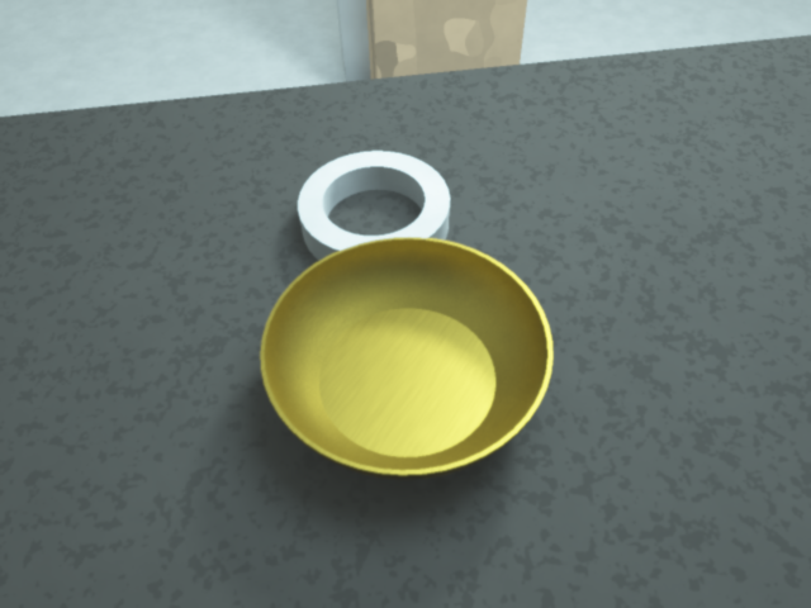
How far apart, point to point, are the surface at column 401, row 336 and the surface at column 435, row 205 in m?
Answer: 0.109
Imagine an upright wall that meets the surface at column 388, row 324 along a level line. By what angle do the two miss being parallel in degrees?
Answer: 90
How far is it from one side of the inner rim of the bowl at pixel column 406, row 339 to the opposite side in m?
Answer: 0.163
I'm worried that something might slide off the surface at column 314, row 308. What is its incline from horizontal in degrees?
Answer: 52
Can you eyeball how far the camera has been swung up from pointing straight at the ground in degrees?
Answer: 39
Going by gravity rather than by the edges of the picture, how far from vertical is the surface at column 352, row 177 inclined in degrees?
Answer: 1
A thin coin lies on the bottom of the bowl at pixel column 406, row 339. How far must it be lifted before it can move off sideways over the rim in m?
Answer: 0.039
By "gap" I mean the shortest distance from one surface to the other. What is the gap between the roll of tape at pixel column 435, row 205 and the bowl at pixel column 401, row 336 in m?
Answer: 0.013
